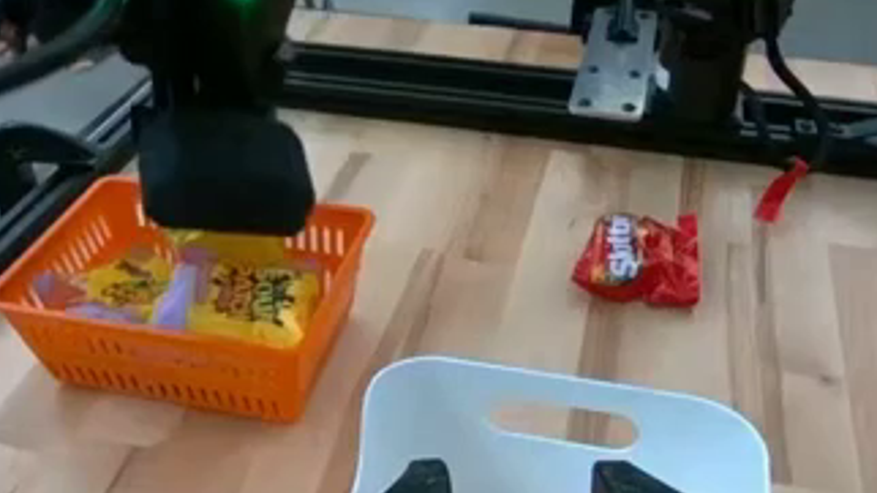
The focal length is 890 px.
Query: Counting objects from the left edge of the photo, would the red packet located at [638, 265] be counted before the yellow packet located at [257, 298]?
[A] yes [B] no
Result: [B] no
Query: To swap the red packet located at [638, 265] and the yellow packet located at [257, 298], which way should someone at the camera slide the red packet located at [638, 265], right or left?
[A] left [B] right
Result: [A] left
